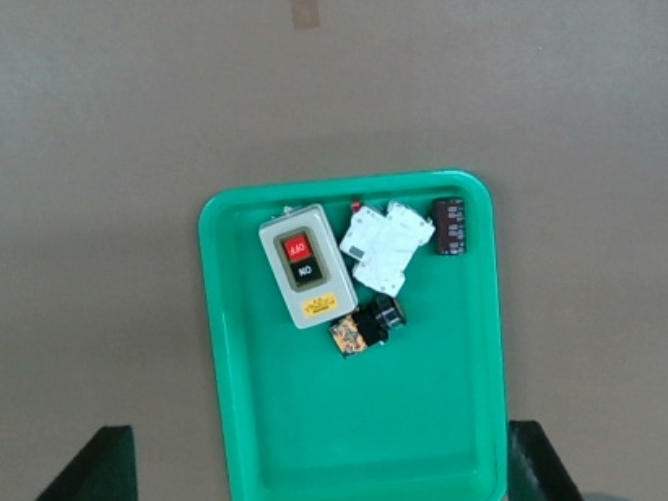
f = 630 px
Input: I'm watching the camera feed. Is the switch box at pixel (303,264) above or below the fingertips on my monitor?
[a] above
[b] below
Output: a
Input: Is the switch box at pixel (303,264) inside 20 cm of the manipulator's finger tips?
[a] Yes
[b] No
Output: b
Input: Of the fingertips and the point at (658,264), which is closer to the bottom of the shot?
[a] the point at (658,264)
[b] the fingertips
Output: b
